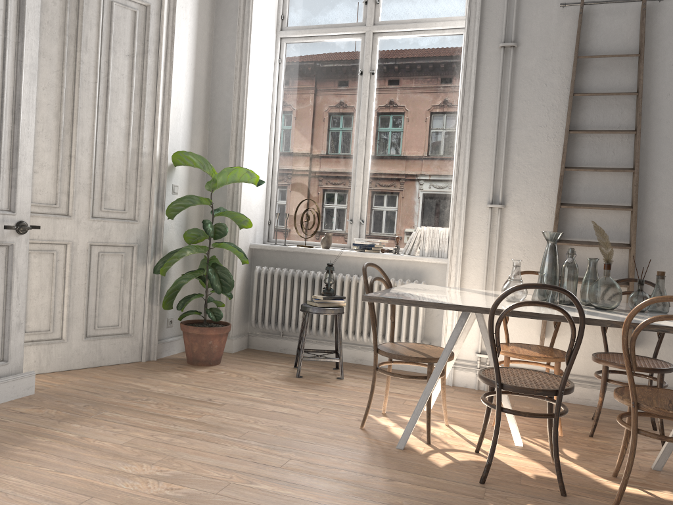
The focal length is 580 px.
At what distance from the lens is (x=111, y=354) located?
4.28 m

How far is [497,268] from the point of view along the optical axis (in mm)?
4269

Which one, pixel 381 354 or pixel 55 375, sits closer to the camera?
pixel 381 354

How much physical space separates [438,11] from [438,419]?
3.36m

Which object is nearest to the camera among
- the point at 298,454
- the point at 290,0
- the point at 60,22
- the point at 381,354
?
the point at 298,454

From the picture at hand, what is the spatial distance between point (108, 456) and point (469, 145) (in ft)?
10.2

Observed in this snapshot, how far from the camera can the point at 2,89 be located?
10.5 ft

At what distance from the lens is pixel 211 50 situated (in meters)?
5.03

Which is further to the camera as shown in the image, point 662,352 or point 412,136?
point 412,136

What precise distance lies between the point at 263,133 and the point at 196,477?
3458mm

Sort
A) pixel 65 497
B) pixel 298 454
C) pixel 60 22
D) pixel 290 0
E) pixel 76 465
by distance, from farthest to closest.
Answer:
pixel 290 0
pixel 60 22
pixel 298 454
pixel 76 465
pixel 65 497

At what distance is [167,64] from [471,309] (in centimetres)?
311

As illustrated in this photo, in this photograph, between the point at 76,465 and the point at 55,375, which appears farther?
the point at 55,375

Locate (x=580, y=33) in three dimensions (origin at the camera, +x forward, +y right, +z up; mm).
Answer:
(4065, 1703, 1564)

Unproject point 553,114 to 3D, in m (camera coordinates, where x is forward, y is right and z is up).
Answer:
(4.13, 1.54, 1.01)

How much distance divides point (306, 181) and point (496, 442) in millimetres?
3257

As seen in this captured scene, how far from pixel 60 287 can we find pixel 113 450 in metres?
1.69

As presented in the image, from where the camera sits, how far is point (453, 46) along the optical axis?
191 inches

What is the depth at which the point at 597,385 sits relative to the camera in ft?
13.2

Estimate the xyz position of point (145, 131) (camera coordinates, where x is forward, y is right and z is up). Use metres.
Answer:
(4.35, -1.42, 0.94)

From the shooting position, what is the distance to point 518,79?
13.8 feet

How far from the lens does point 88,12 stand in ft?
13.0

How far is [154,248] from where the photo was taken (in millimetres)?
4476
